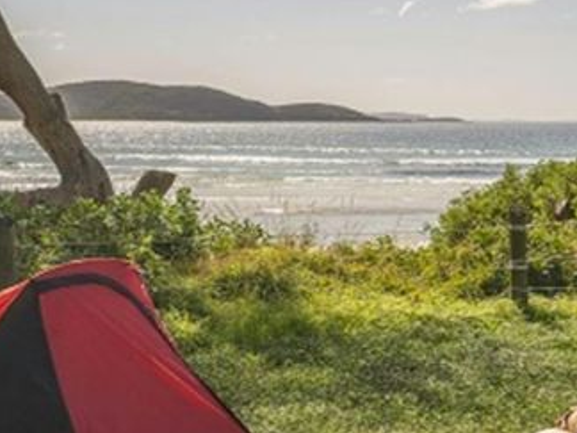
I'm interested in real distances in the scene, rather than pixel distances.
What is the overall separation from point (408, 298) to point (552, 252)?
2.43 metres

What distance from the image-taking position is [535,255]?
14242 millimetres

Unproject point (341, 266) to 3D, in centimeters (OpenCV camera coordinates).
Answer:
(60, 57, 1422)

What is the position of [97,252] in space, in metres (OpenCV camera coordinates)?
(-1.96, 0.36, 12.53)

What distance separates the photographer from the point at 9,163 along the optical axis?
66655 mm

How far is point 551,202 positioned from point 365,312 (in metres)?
8.32

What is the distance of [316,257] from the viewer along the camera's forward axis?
14386 millimetres

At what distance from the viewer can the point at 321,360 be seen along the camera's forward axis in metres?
9.09

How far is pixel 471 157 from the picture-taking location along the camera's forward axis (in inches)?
3007

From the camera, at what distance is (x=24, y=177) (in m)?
53.4

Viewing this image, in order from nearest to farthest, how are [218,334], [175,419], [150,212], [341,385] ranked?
[175,419]
[341,385]
[218,334]
[150,212]

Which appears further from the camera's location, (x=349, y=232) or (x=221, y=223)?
(x=349, y=232)

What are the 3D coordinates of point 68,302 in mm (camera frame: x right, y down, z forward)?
(-1108, 431, 6157)

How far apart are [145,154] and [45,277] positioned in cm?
7096

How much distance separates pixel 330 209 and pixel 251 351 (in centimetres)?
2668

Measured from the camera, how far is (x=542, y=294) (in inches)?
532

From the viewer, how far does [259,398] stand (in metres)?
7.81

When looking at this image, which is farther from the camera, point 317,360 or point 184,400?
point 317,360

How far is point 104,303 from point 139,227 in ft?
24.4

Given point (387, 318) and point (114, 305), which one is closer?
point (114, 305)

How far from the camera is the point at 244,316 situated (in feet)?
34.5

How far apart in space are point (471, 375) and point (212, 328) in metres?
2.52

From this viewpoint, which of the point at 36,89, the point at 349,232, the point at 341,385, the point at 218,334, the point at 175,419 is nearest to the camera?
the point at 175,419
